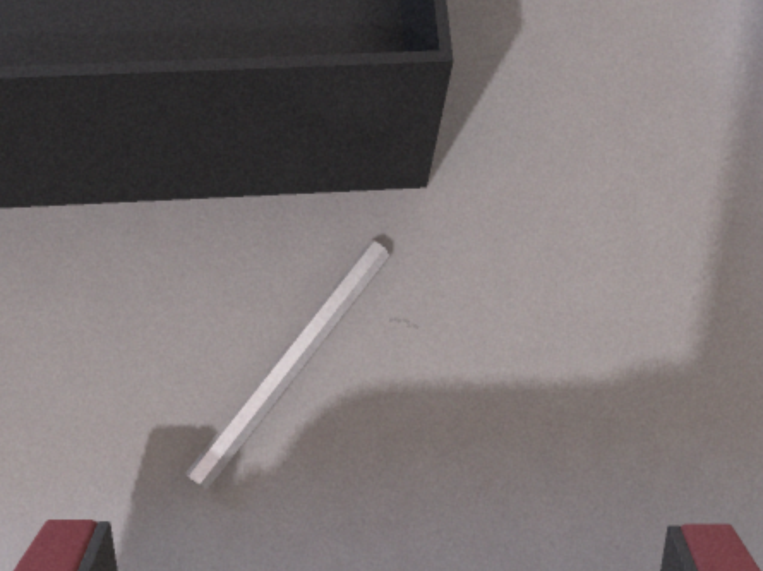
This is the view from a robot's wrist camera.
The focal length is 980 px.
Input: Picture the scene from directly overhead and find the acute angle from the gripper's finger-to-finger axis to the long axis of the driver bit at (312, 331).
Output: 55°
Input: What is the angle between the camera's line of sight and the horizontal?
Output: 70°
